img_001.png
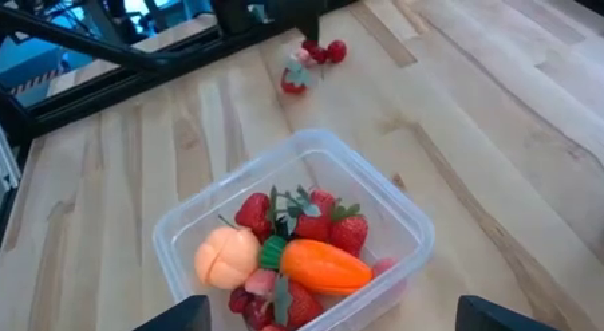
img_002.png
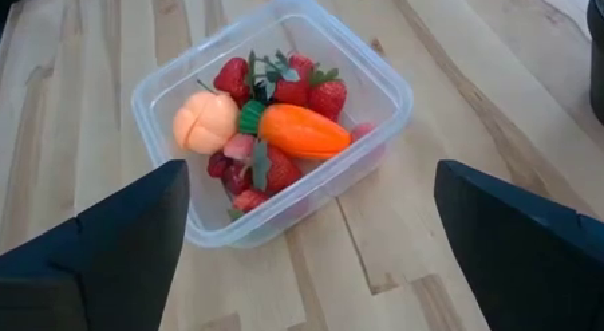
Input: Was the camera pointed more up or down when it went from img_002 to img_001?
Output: up
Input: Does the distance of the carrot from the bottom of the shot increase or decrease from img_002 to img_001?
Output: decrease
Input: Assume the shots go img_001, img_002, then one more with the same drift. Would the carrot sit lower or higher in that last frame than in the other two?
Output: higher
